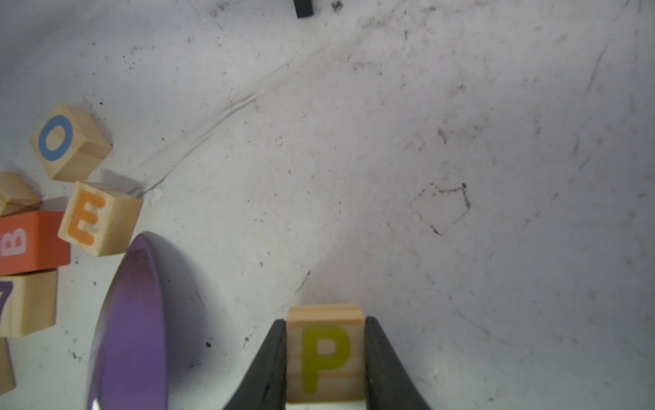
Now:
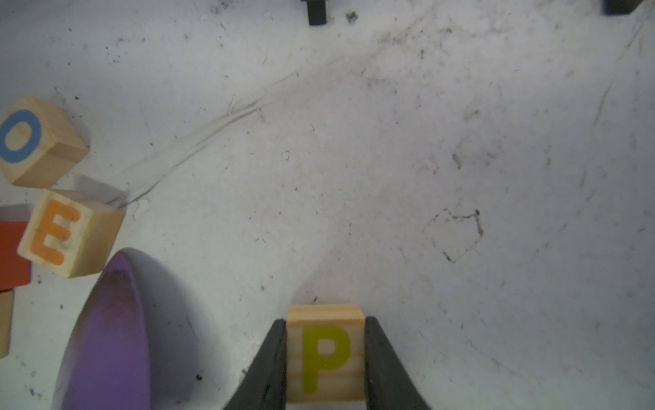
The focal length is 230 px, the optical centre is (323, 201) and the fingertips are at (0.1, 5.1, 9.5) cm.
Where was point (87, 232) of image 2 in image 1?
[111, 216]
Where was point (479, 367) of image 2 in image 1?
[469, 336]
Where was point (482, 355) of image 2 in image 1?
[471, 324]
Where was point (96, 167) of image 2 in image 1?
[118, 162]
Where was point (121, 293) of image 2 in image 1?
[141, 268]
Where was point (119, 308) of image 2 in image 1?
[138, 279]
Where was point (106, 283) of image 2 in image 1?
[129, 261]
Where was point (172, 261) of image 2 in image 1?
[183, 241]
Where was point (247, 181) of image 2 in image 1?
[245, 167]
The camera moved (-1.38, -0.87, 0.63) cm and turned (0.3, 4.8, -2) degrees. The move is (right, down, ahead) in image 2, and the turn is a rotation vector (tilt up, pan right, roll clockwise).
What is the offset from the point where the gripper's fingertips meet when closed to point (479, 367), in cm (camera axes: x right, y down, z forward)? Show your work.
In image 1: (469, 336)
Lens distortion: small
Without the rotation = (469, 336) rotated by (-0.3, -4.8, 2) degrees = (439, 336)
Parallax in x = 439 - 479 = -40 px
Pixels from centre = 439 - 323 = 116 px
Depth = (focal length × move right - pixels from centre × move ahead) / parallax = (230 × (-1.38) - 116 × 0.63) / (-40) = (-317.4 - 73.08) / (-40) = -390.48 / (-40) = 9.8 cm
Right of the camera ≈ 6.7 cm
Down from the camera ≈ 6.6 cm
Offset = (right, down, depth) - fingertips = (6.7, 6.6, 9.8) - (0.1, 5.1, 9.5) = (6.6, 1.5, 0.3) cm
Would the fingertips close on that exact spot? no
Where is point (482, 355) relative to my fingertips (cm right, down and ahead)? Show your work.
In image 1: (471, 324)
Lens distortion: small
Without the rotation = (471, 324) rotated by (-0.3, -4.8, 2) degrees = (441, 324)
Parallax in x = 441 - 482 = -41 px
Pixels from centre = 441 - 323 = 118 px
Depth = (focal length × move right - pixels from centre × move ahead) / parallax = (230 × (-1.38) - 118 × 0.63) / (-41) = (-317.4 - 74.34) / (-41) = -391.74 / (-41) = 9.6 cm
Right of the camera ≈ 6.6 cm
Down from the camera ≈ 6.0 cm
Offset = (right, down, depth) - fingertips = (6.6, 6.0, 9.6) - (0.1, 5.1, 9.5) = (6.5, 0.9, 0.1) cm
Would the fingertips close on that exact spot? no
